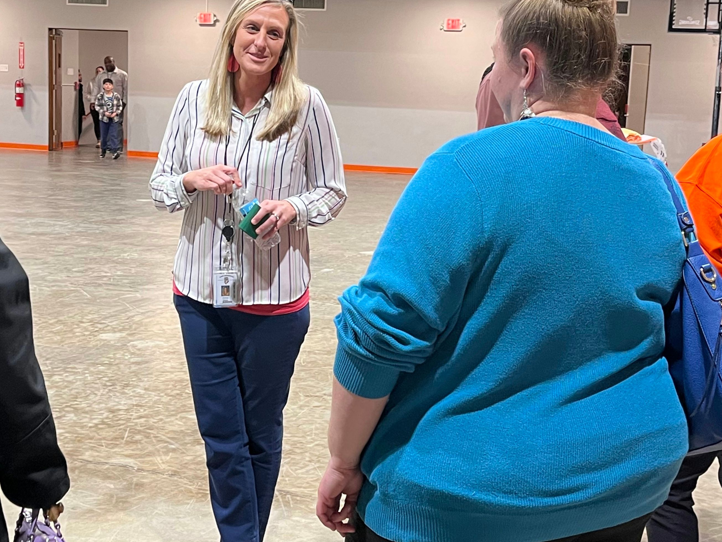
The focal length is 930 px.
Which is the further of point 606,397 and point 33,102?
point 33,102

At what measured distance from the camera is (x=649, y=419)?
1339 mm

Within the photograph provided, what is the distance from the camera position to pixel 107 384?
459cm

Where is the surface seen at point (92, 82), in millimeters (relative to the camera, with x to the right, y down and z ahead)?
(-5351, -3762, 18717)

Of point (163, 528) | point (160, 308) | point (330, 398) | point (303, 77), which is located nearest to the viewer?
point (163, 528)

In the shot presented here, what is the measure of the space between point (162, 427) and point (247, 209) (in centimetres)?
183

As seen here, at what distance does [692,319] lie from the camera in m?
1.40

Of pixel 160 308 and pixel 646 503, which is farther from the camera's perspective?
pixel 160 308

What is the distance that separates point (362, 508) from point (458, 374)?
0.88ft

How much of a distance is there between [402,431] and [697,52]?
15253 millimetres

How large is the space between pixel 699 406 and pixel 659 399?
10 centimetres

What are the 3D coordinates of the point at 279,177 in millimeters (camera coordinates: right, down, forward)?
(-233, -267, 2667)

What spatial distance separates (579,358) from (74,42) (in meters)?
19.1

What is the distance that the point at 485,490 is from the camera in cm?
126

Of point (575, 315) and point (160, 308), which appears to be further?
point (160, 308)

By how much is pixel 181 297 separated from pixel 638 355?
160 cm

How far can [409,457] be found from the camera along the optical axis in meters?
1.30

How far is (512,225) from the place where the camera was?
49.1 inches

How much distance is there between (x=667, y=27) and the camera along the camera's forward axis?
14.4 metres

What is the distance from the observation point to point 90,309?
6027mm

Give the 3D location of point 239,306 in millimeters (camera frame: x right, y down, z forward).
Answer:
(-334, 98, 2596)

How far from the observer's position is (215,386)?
2625mm

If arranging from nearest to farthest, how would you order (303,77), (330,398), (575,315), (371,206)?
(575,315)
(330,398)
(371,206)
(303,77)
